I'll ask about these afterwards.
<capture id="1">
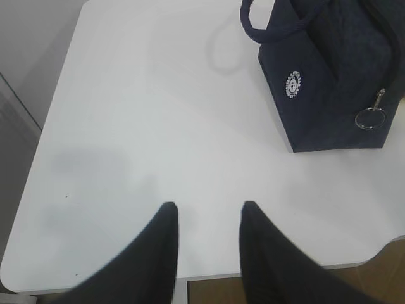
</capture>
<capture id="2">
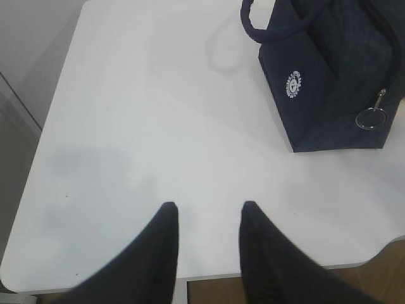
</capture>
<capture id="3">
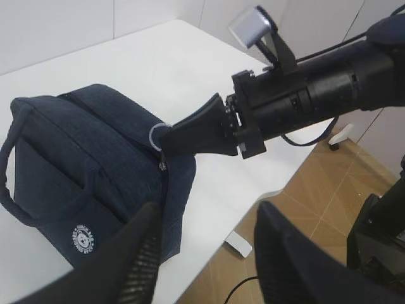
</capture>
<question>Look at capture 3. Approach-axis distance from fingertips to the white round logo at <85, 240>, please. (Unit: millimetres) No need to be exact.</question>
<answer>189 mm</answer>
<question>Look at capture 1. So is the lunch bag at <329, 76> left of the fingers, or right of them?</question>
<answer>right</answer>
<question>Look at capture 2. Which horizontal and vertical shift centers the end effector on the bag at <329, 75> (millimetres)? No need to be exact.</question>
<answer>right by 127 mm, up by 20 mm</answer>
